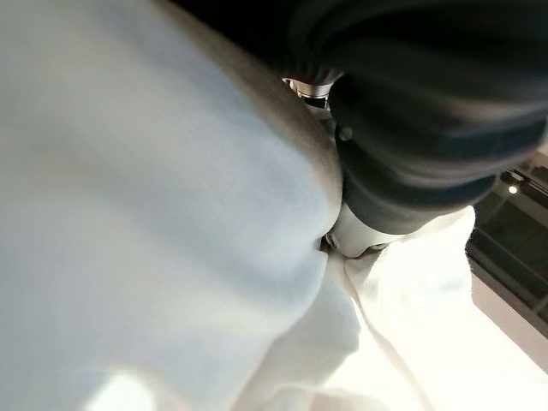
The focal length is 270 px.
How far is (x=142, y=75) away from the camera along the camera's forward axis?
0.226 feet

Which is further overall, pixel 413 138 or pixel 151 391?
pixel 151 391

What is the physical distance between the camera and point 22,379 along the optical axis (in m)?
0.073

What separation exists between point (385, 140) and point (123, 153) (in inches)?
2.78

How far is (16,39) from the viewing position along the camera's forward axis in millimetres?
60

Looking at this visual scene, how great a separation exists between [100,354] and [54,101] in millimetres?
73

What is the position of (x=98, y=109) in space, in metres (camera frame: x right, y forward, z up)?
(-0.047, 0.069, 0.029)

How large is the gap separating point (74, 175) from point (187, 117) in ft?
0.114

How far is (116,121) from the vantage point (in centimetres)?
7.1

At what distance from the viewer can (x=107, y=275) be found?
80 mm

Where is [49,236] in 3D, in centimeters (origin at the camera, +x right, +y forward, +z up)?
(-6.2, 7.2, -0.4)

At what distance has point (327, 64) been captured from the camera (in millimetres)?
68

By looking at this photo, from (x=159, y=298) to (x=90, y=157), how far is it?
0.046 meters

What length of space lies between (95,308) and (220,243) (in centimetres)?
4.1

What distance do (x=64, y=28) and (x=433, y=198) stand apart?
10.6cm

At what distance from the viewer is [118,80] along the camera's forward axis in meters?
0.068

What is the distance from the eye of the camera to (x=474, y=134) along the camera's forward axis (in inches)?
2.38

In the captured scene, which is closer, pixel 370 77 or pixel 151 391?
pixel 370 77

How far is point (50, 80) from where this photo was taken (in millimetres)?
65

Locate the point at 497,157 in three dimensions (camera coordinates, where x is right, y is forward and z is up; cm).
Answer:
(5.2, 6.4, 1.5)
